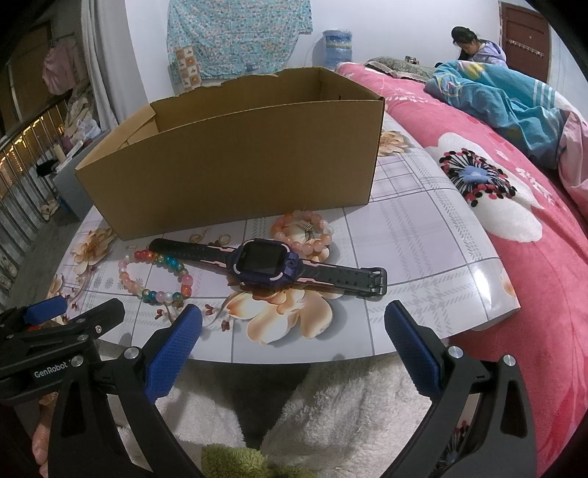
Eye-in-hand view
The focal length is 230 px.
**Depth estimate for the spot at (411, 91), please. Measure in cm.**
The camera is 47.3 cm from the spot at (411, 91).

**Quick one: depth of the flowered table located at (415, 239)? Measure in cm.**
Close to 18.7 cm.

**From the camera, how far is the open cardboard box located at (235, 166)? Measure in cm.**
Depth: 18.0 cm.

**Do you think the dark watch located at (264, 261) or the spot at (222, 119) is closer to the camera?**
The nearer one is the spot at (222, 119).

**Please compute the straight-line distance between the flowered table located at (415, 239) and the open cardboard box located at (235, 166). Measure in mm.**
It comes to 175 mm.

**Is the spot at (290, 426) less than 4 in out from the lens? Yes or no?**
No.

